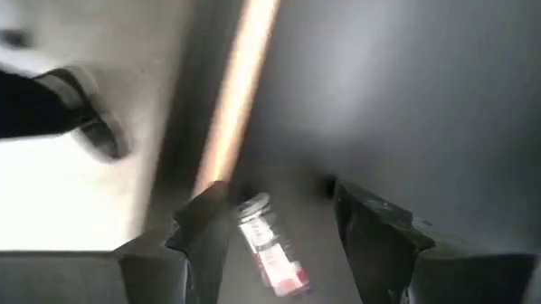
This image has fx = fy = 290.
claw tip to the pale battery distance - 2.6 centimeters
